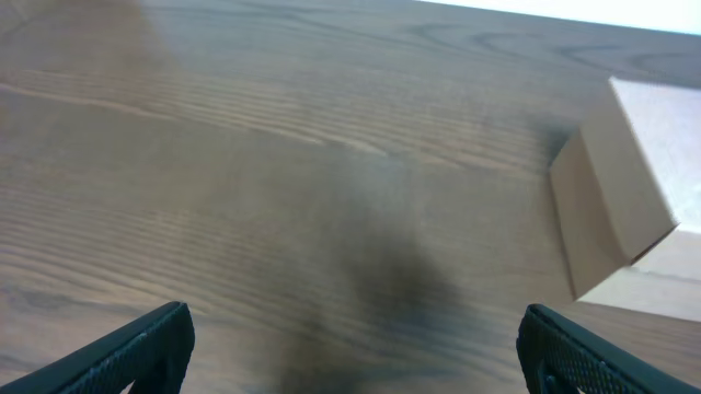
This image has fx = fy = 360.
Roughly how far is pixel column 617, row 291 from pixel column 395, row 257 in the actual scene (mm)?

roughly 150 mm

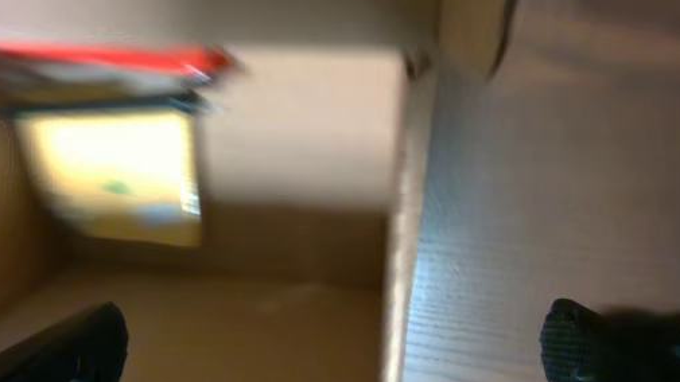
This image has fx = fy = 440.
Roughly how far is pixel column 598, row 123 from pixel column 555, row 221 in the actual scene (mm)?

roughly 48 mm

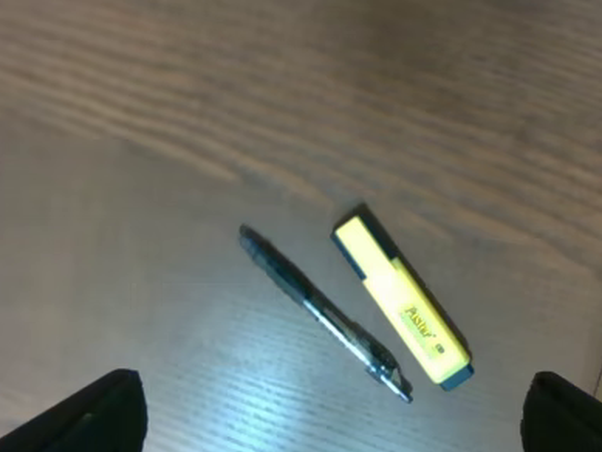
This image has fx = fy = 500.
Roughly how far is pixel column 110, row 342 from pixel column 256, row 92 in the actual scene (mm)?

roughly 181 mm

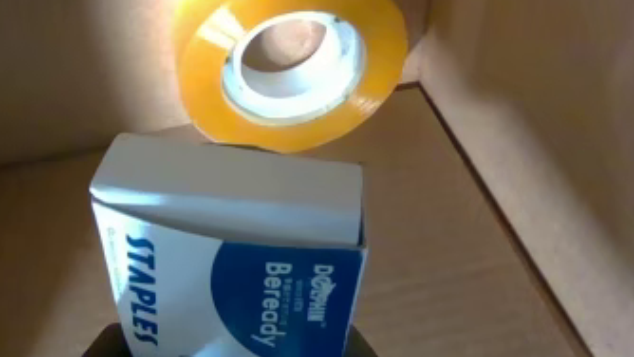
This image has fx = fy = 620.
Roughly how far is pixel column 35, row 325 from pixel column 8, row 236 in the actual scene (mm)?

roughly 28 mm

